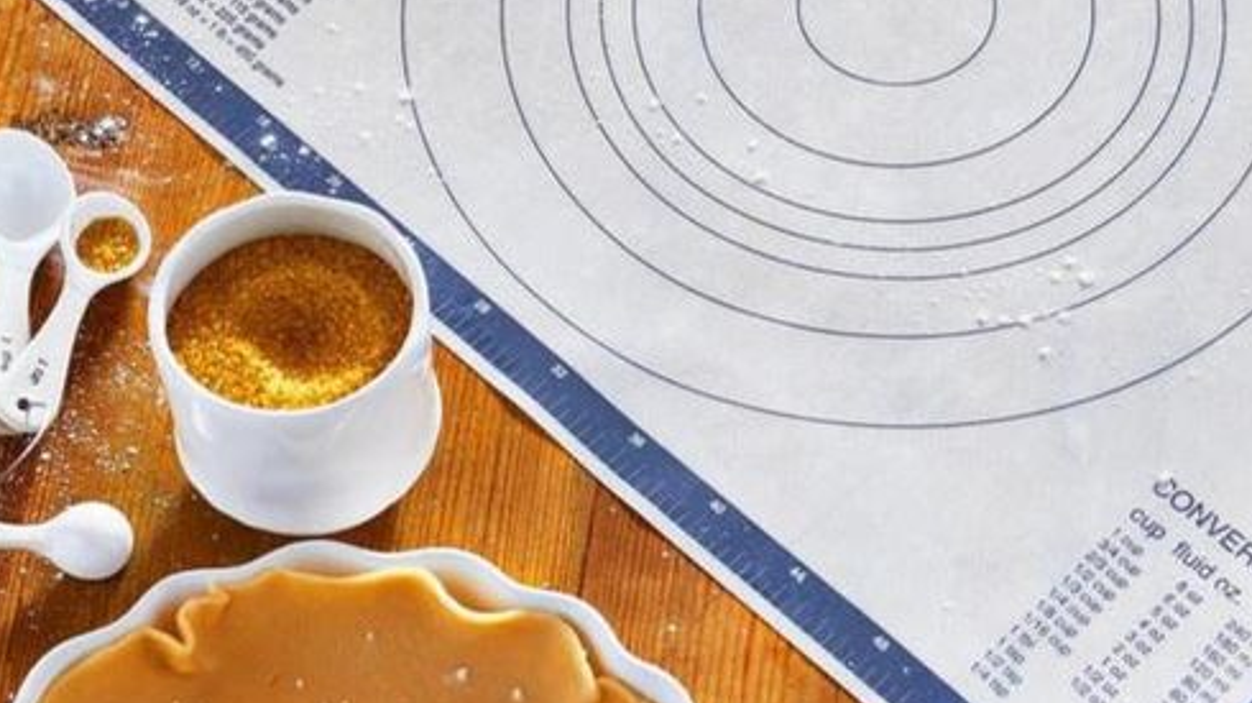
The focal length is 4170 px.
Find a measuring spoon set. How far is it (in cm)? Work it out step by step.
Location: (14, 251)
Edge pixels: (21, 433), (37, 139)
Span in the image = √((37 − 21)² + (433 − 139)²) = 294 px
Real span ≈ 10.6 cm
Distance = focal length × real span ÷ span in the image = 4170 × 10.6 ÷ 294 = 150.3 cm
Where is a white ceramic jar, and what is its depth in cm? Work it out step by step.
Location: (302, 440)
Edge pixels: (267, 195), (328, 533)
Span in the image = √((328 − 267)² + (533 − 195)²) = 343 px
Real span ≈ 11.7 cm
Distance = focal length × real span ÷ span in the image = 4170 × 11.7 ÷ 343 = 142.2 cm
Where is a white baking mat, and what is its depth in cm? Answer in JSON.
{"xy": [910, 108], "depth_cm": 156.7}
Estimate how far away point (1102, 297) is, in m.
1.53
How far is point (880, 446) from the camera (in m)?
1.49
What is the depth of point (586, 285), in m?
1.52
